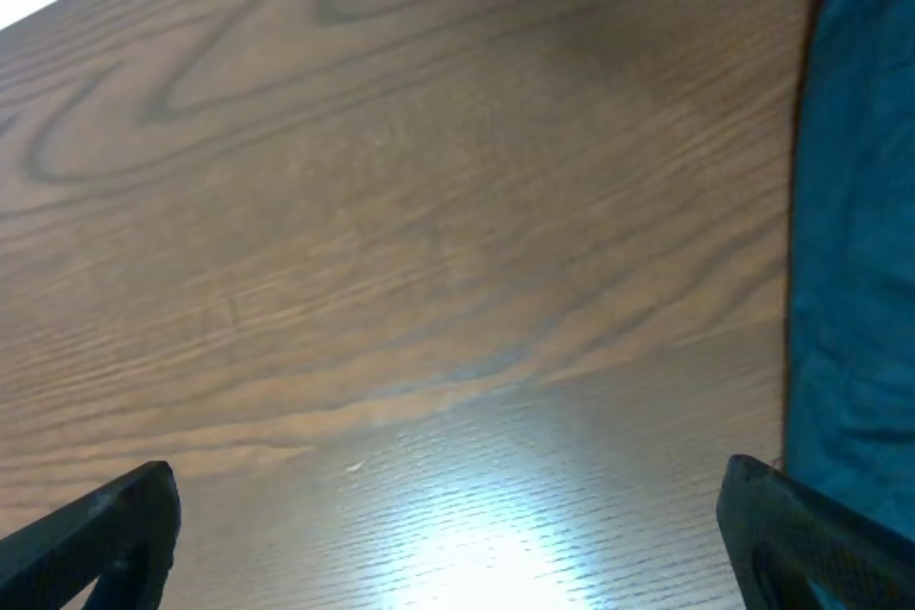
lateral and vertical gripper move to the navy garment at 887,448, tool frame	Right 21.2cm, then down 10.1cm.
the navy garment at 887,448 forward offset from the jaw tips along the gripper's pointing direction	13.9cm.
